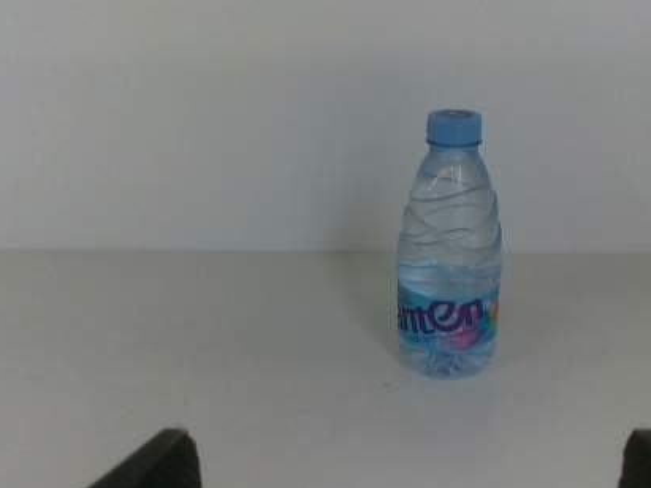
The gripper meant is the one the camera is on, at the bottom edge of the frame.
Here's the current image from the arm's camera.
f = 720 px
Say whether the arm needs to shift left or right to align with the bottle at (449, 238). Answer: right
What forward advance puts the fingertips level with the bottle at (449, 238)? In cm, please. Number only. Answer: 30.6
